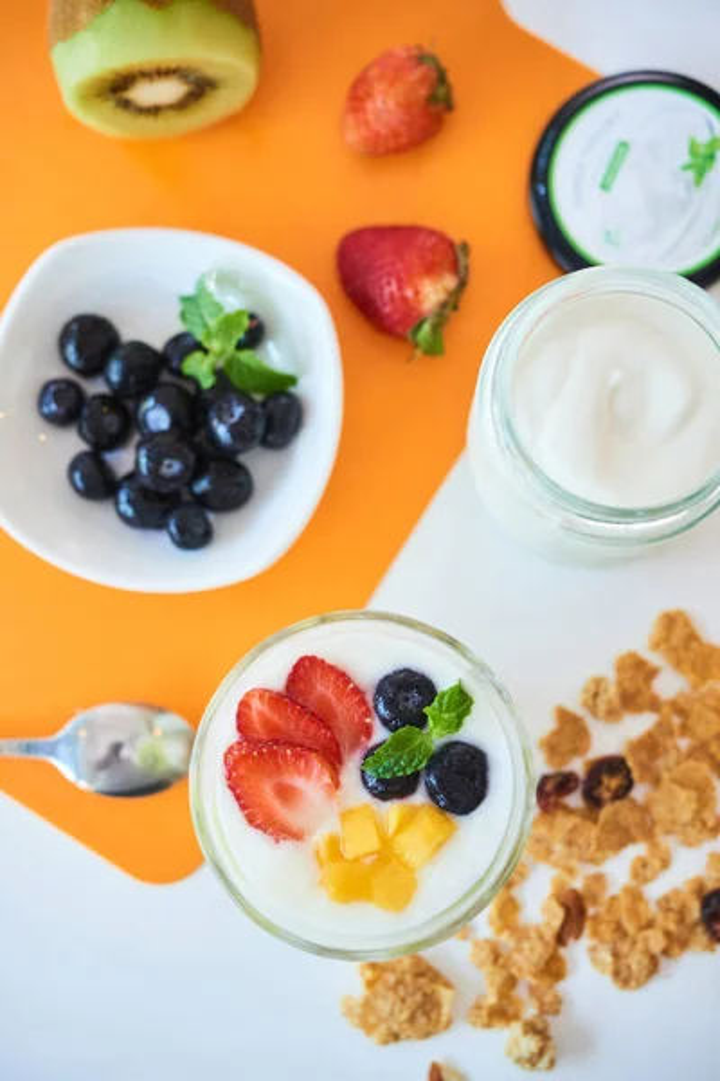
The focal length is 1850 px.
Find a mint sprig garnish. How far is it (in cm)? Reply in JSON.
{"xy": [225, 346], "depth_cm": 49.3}
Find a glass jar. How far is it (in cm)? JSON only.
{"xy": [288, 874], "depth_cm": 45.1}
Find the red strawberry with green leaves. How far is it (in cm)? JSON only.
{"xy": [405, 280], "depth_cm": 50.4}
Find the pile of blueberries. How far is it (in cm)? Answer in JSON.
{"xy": [162, 429], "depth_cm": 49.9}
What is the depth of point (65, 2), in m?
0.489
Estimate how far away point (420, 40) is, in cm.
52.7
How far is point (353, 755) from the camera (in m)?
0.452
